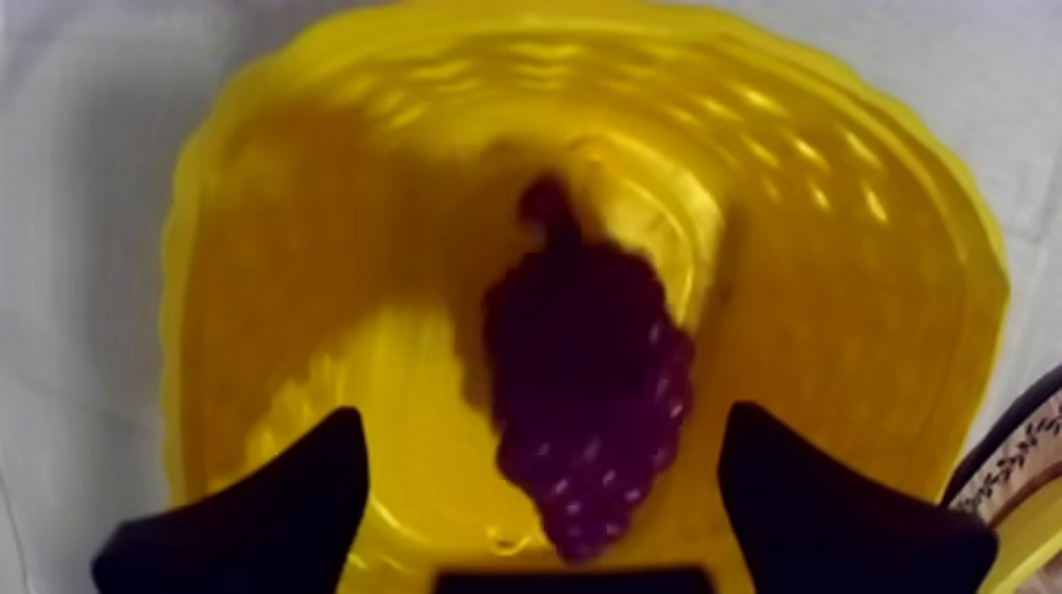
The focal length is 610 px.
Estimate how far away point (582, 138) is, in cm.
20.8
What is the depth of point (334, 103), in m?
0.129
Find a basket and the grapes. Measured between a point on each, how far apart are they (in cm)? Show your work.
Basket: at (854, 285), depth ≈ 16.5 cm
Grapes: at (588, 395), depth ≈ 18.2 cm
Difference in the image plane ≈ 8.6 cm
Depth difference = 18.2 - 16.5 = 1.7 cm
Total distance = sqrt(difference in the image plane^2 + depth difference^2) = sqrt(8.6^2 + 1.7^2) = 8.8 cm
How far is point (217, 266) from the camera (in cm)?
12.1
